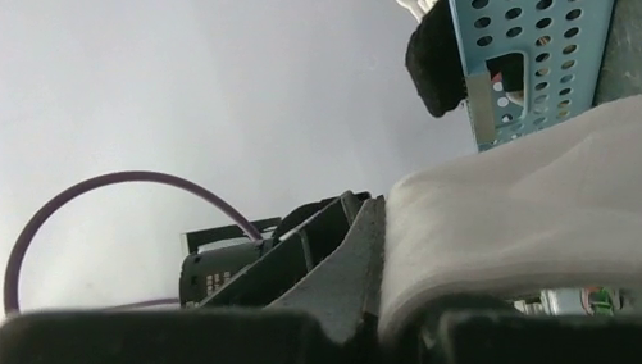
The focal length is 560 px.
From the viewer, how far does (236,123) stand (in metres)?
0.798

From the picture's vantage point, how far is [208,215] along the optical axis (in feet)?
2.829

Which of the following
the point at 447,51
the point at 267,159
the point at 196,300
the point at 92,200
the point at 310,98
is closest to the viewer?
the point at 447,51

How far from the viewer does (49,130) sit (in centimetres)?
84.4

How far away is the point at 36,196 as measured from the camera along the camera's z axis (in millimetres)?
897

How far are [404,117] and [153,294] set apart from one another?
504 mm

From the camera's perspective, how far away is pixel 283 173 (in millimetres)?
822

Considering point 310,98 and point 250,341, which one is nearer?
point 250,341

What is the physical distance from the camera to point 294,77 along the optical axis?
2.483 ft

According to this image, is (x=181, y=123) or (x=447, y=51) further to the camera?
(x=181, y=123)

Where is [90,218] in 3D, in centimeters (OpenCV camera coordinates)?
(-34.4, 5.3, 90.1)

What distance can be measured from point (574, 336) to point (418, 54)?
0.257 meters

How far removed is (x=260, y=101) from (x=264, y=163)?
0.093 m

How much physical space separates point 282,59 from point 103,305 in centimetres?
52.3

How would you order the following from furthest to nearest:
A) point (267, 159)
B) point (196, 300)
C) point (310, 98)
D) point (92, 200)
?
point (92, 200) → point (267, 159) → point (310, 98) → point (196, 300)

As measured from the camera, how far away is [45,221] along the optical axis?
91.3cm

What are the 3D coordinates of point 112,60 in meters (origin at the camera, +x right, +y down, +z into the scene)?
(-0.278, -0.165, 0.784)

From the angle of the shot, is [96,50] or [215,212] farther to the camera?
[215,212]

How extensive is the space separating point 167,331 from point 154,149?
831mm

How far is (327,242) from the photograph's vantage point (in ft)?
0.722

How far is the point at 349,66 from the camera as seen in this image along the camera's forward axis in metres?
0.738

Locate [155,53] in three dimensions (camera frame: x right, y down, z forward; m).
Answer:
(-0.218, -0.174, 0.770)

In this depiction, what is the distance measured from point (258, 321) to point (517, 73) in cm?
29.2
